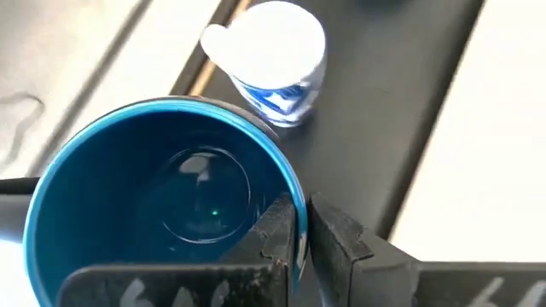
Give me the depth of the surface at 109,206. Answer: 124 mm
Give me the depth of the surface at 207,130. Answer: 141 mm
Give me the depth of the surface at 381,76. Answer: 310 mm
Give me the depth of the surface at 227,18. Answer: 359 mm
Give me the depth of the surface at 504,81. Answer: 285 mm
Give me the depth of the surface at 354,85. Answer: 313 mm
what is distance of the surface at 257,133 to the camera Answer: 89 mm
